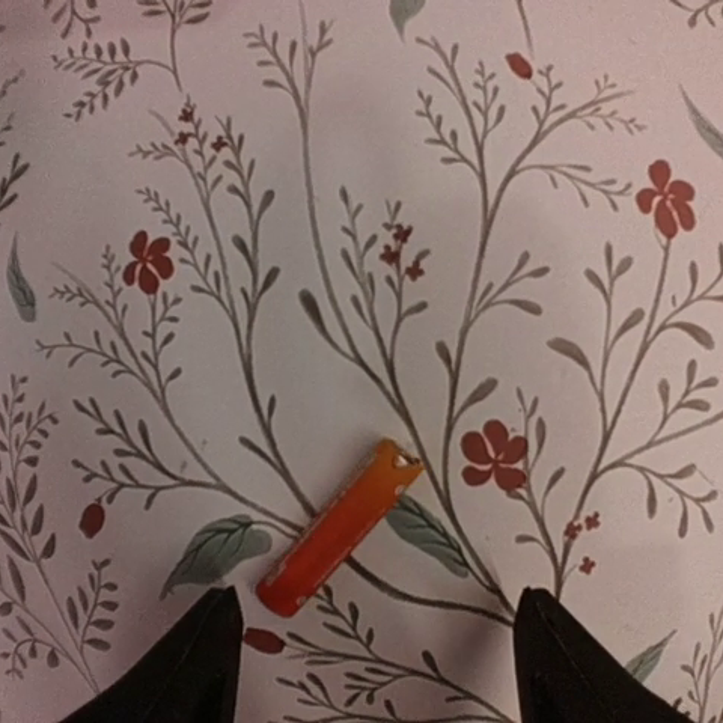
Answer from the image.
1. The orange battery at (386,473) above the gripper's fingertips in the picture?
yes
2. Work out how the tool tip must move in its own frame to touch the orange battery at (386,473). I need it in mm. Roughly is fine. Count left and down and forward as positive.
[-2, -23, 19]
